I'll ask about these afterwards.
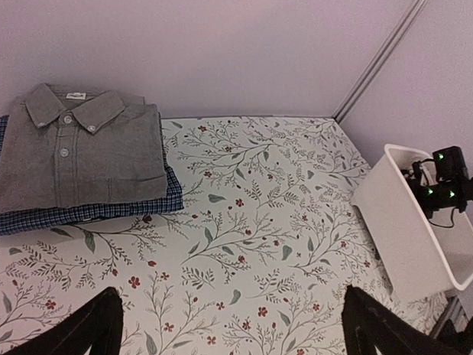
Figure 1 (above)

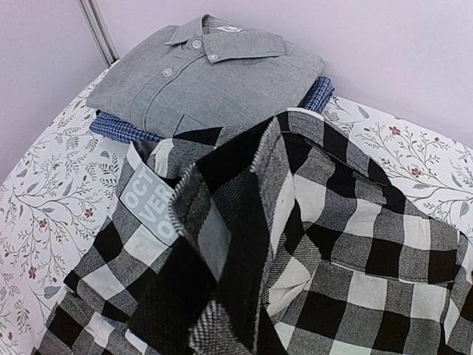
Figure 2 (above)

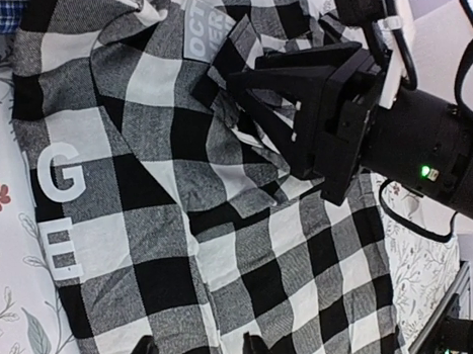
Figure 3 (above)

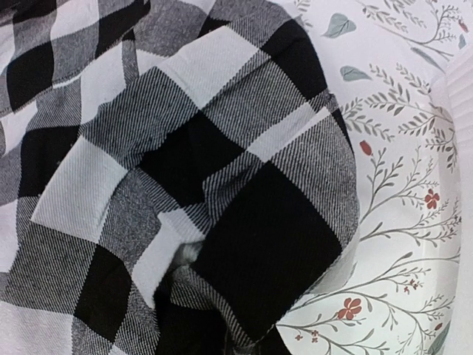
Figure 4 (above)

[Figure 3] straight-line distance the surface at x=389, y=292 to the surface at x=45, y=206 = 35.8 centimetres
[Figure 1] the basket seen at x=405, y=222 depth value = 43.2 centimetres
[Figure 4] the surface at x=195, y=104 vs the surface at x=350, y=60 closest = The surface at x=195, y=104
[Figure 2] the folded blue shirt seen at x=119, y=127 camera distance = 28.5 centimetres
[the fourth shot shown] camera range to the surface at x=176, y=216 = 11.2 centimetres
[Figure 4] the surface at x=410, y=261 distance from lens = 13.0 centimetres
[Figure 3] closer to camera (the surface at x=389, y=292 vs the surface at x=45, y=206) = The surface at x=45, y=206
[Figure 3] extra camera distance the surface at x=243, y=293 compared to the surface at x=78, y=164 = 7.3 centimetres
